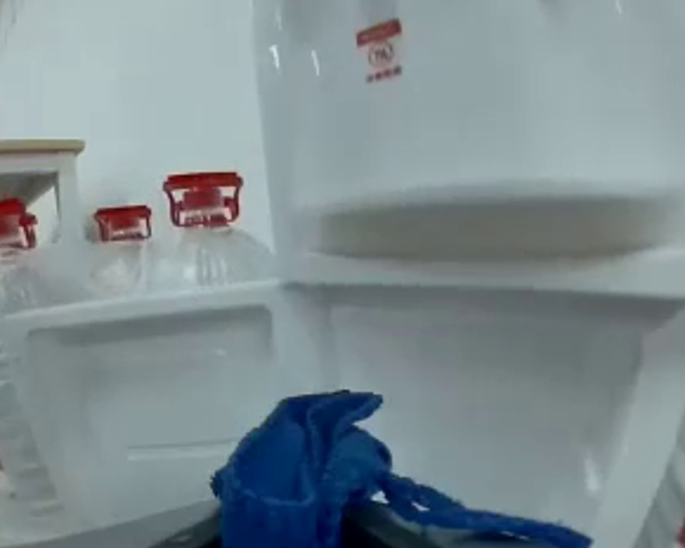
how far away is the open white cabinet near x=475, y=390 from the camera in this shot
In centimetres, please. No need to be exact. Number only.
26
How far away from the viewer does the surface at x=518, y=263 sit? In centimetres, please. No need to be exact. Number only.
19
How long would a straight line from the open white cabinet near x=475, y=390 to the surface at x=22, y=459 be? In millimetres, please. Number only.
507
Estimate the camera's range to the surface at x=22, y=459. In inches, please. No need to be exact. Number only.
12
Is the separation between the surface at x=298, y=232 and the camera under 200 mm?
no
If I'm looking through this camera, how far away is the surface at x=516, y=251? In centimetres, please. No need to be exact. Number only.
18
